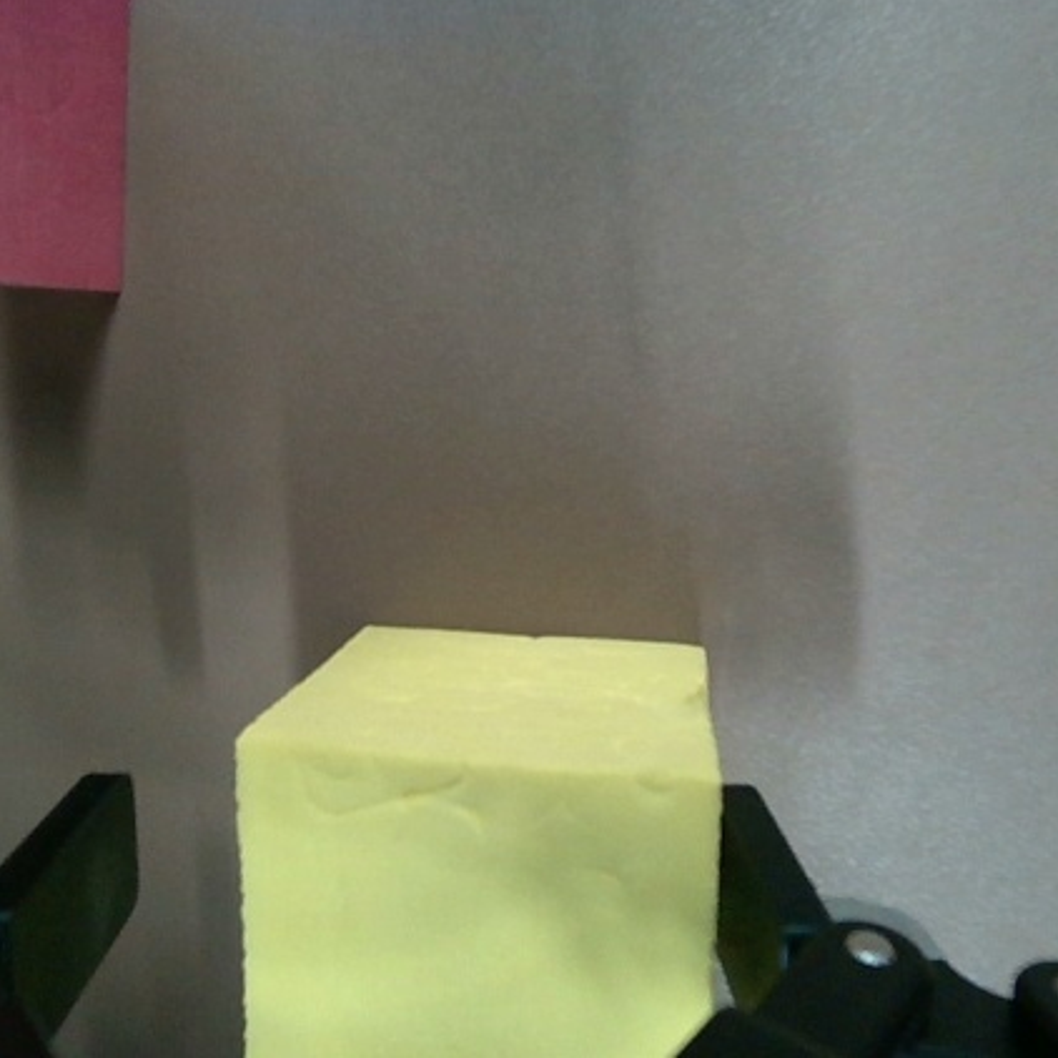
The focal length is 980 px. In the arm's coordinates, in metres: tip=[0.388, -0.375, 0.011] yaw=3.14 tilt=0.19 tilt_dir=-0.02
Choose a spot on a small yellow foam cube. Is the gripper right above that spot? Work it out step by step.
Small yellow foam cube: pixel (477, 848)
Where the gripper would land: (423, 834)
Error right in the picture ≈ 0.018 m
Error up in the picture ≈ 0.018 m
Picture right, in the arm's axes = (cos(yaw), sin(yaw)) = (cos(3.14), sin(3.14)) = (-1.000, 0.002)
Picture up, in the arm's axes = (-sin(yaw), cos(yaw)) = (-0.002, -1.000)
Move = error right × picture right + error up × picture up = 0.018 × (-1.000, 0.002) + 0.018 × (-0.002, -1.000) = (-0.018, -0.018) m
Target = tip + move = (0.388, -0.375) + (-0.018, -0.018) = (0.370, -0.393) m
Distance to move = √((-0.018)² + (-0.018)²) = 0.025 m
Lined up (within 0.02 m)? 0.025 ≥ 0.02, so no
